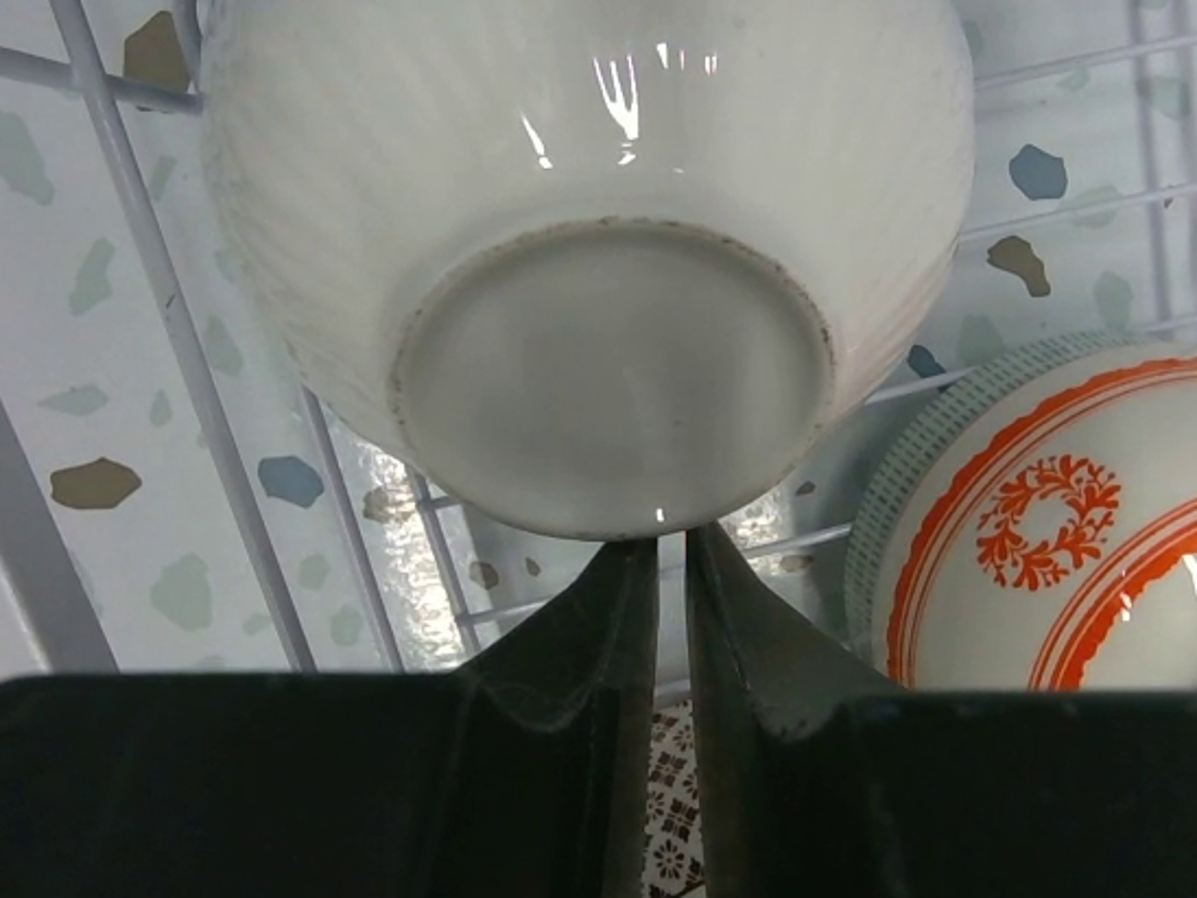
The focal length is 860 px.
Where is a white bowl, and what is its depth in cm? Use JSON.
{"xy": [586, 175], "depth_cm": 8.8}
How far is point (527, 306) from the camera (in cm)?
9.3
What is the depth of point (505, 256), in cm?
8.9
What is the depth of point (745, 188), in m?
0.092
